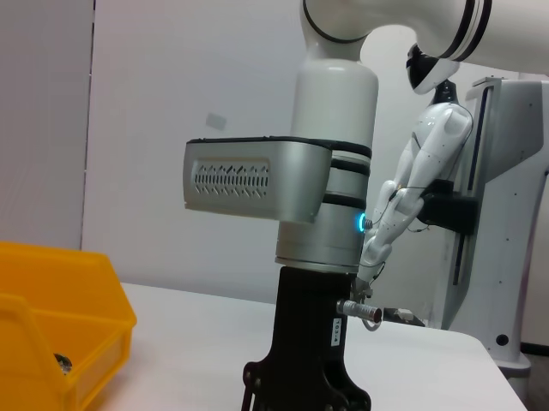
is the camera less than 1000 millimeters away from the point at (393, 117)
Nope.

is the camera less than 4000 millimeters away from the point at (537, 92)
Yep.

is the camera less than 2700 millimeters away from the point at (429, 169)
Yep.

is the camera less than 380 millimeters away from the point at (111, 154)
Nope.

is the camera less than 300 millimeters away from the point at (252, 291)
Nope.

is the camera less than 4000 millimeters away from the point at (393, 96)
Yep.

